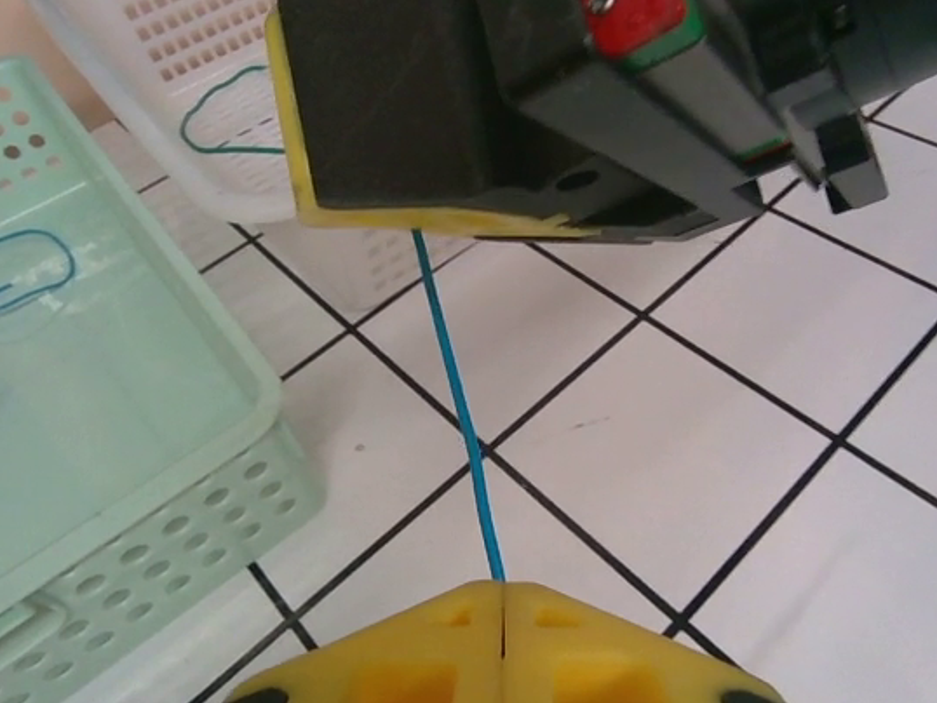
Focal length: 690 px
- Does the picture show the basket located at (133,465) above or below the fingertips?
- above
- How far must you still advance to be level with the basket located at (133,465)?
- 0.182 m
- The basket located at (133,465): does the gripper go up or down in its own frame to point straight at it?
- down
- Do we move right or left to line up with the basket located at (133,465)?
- left
